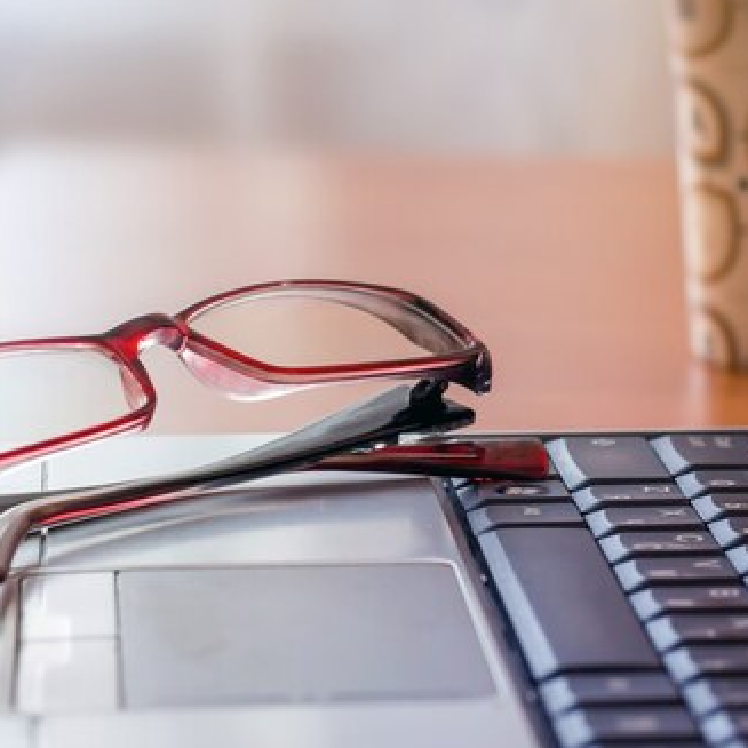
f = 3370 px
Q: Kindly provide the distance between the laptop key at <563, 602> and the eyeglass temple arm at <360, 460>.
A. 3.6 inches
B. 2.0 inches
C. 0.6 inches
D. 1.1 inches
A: A.
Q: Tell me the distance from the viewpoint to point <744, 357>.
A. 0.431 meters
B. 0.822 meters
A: B.
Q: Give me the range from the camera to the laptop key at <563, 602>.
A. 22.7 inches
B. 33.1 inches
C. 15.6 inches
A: A.
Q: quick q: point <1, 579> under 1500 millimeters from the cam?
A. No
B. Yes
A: B.
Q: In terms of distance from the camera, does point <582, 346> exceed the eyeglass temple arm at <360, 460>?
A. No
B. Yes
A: B.
